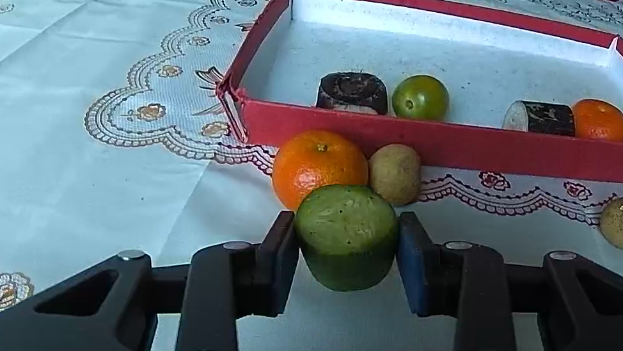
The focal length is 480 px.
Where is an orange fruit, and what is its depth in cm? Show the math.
Pixel: (314, 160)
Opposite edges: (272, 181), (359, 149)
Span in pixels = sqrt((359 - 272)**2 + (181 - 149)**2) = 93 px
Real span ~ 4.2 cm
Distance = focal length * real span / span in pixels = 480 * 4.2 / 93 = 21.7 cm
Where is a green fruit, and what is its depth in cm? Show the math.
Pixel: (346, 229)
Opposite edges: (346, 185), (346, 291)
Span in pixels = 291 - 185 = 106 px
Real span ~ 3.3 cm
Distance = focal length * real span / span in pixels = 480 * 3.3 / 106 = 14.9 cm
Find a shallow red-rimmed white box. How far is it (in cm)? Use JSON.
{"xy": [492, 59], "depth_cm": 39.1}
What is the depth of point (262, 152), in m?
0.25
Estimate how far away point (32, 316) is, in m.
0.06
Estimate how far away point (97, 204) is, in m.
0.20
